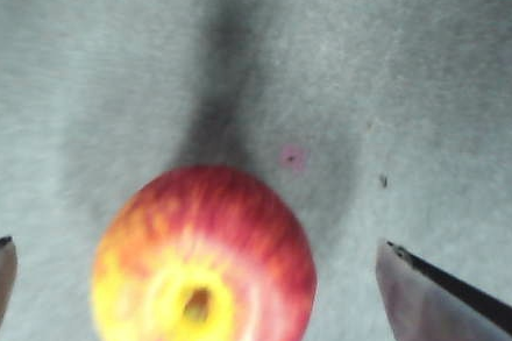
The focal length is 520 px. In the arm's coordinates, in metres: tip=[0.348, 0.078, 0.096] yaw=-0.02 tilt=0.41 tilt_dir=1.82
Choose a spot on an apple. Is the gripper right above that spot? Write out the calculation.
Apple: at (201, 281)
Spot straight below the gripper: (214, 242)
Offset right in the image ≈ -0.004 m
Offset up in the image ≈ -0.012 m
Image right, in the arm's axes = (cos(yaw), sin(yaw)) = (cos(-0.02), sin(-0.02)) = (1.000, -0.020)
Image up, in the arm's axes = (-sin(yaw), cos(yaw)) = (0.020, 1.000)
Move = offset right · image right + offset up · image up = -0.004 · (1.000, -0.020) + (-0.012) · (0.020, 1.000) = (-0.004, -0.012) m
Goal = tip + move = (0.348, 0.078) + (-0.004, -0.012) = (0.344, 0.066) m
Length of the move = √((-0.004)² + (-0.012)²) = 0.013 m
Lined up (within 0.02 m)? 0.013 < 0.02, so yes
